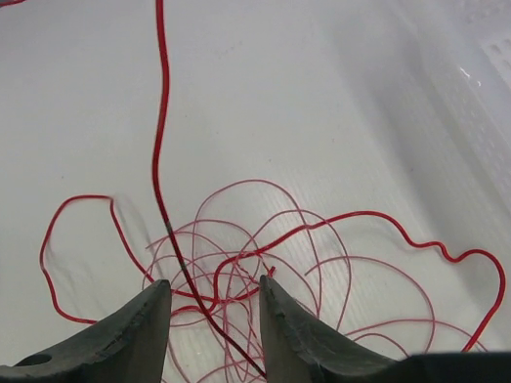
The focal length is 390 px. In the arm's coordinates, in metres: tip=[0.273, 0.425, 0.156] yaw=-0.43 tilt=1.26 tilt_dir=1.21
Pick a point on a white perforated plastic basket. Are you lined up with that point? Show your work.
White perforated plastic basket: at (478, 43)
Where the gripper would land if lowered straight down: (260, 331)
Offset right in the image ~ 0.172 m
Offset up in the image ~ 0.196 m
Image right, in the arm's axes = (cos(yaw), sin(yaw)) = (cos(-0.43), sin(-0.43)) = (0.909, -0.417)
Image up, in the arm's axes = (-sin(yaw), cos(yaw)) = (0.417, 0.909)
Move = offset right * image right + offset up * image up = 0.172 * (0.909, -0.417) + 0.196 * (0.417, 0.909) = (0.238, 0.106) m
New position = tip + move = (0.273, 0.425) + (0.238, 0.106) = (0.511, 0.531) m
Length of the move = sqrt(0.238**2 + 0.106**2) = 0.261 m
Lined up (within 0.02 m)? 0.261 >= 0.02, so no
